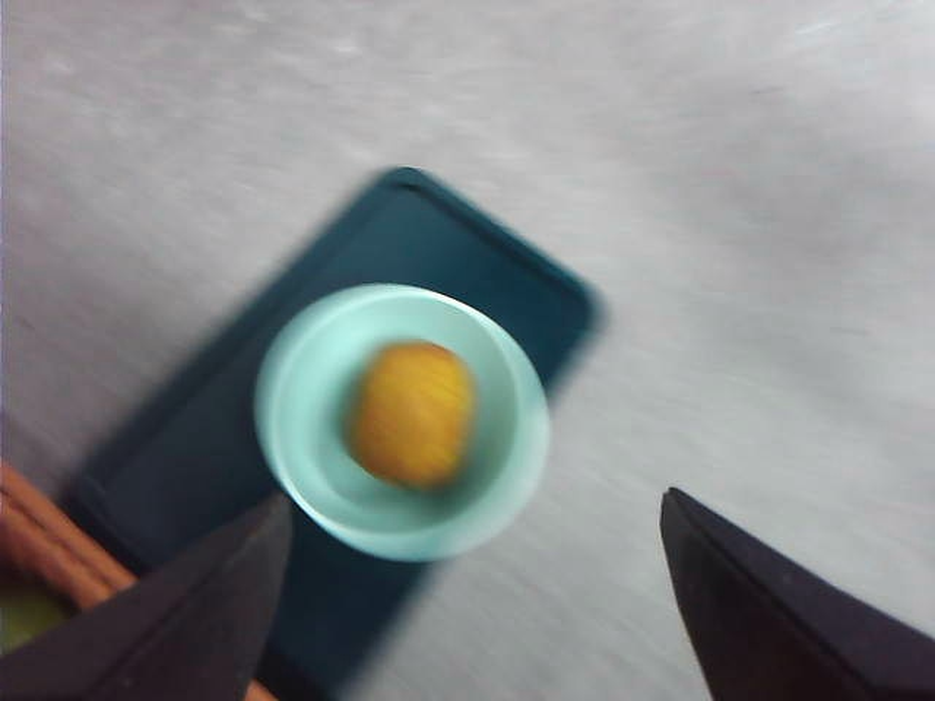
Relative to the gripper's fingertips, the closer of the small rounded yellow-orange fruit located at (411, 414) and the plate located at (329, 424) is the small rounded yellow-orange fruit.
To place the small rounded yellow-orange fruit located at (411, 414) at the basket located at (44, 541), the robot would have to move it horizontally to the left in the image.
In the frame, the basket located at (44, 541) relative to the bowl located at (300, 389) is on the left.
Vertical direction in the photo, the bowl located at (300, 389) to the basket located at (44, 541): down.
